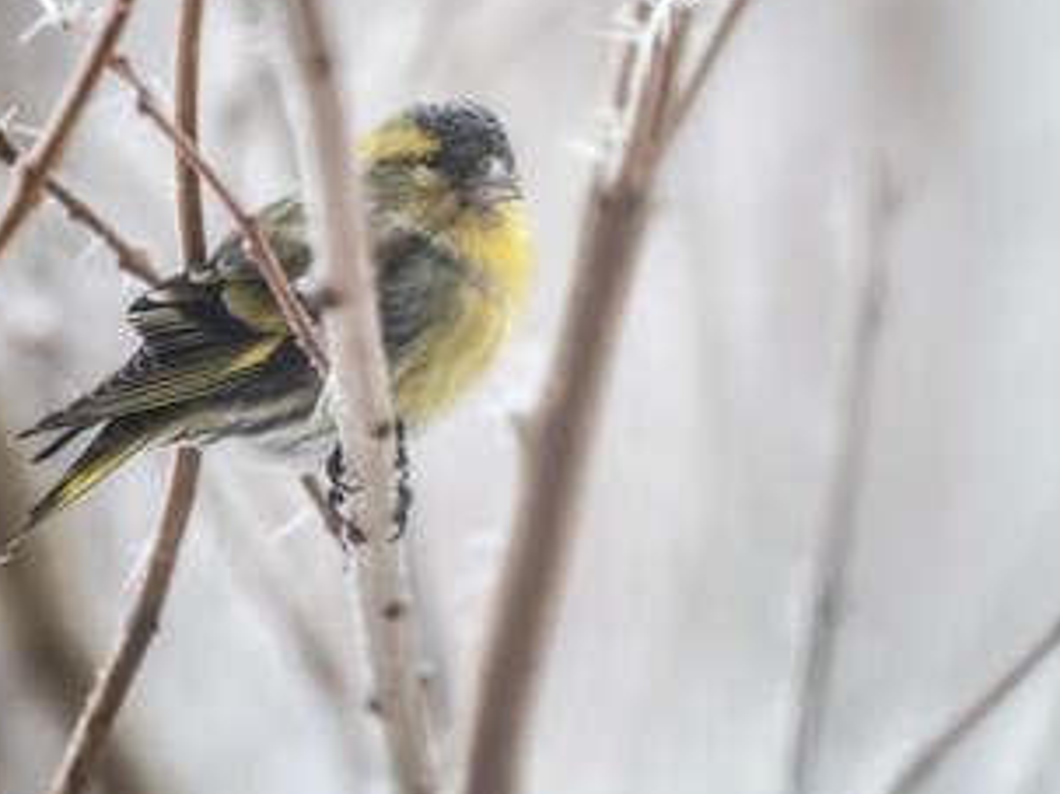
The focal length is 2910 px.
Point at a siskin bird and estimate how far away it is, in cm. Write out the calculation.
Position in the image: (253, 341)
Opposite edges: (1, 557), (519, 194)
Size in pixels = √((519 - 1)² + (557 - 194)²) = 633 px
Actual size ≈ 11.3 cm
Depth = focal length · actual size / size in pixels = 2910 · 11.3 / 633 = 51.9 cm
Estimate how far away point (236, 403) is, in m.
0.491
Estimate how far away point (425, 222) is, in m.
0.529
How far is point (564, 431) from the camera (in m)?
0.513
